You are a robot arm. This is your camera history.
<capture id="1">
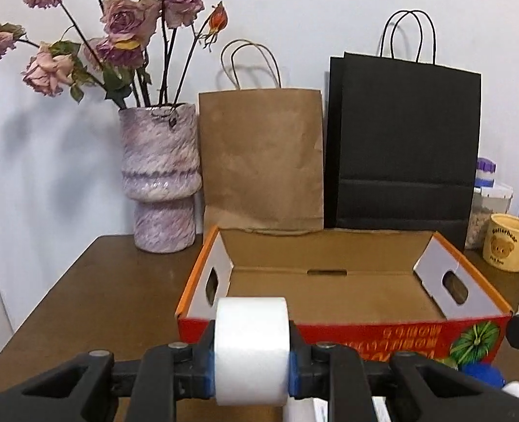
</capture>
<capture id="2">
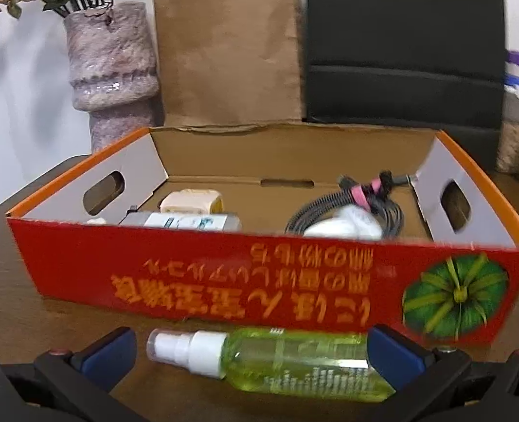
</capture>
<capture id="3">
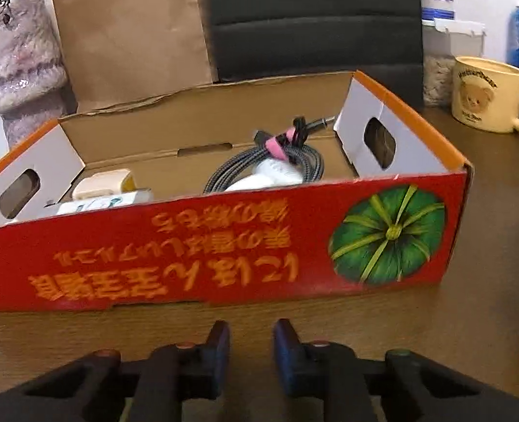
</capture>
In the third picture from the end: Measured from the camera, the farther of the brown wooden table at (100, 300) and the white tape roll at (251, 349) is the brown wooden table.
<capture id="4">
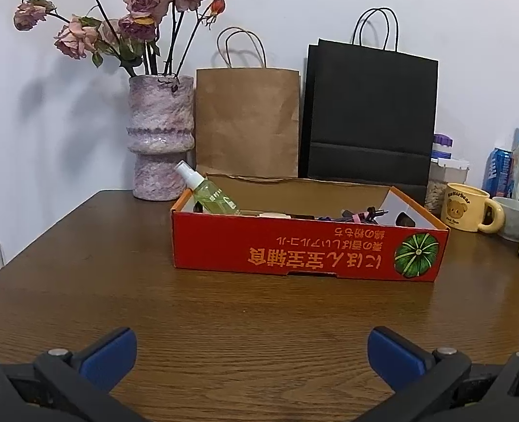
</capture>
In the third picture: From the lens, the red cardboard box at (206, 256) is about 16.9 cm away.
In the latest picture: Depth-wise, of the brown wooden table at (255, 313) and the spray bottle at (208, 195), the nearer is the brown wooden table.
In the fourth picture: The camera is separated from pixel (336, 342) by 29.7 cm.
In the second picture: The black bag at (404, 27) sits 36.7 cm from the camera.
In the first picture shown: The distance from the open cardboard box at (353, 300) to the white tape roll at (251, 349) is 37.8 cm.
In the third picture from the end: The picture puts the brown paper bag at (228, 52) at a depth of 45.8 cm.
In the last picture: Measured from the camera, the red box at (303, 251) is 40.4 cm away.
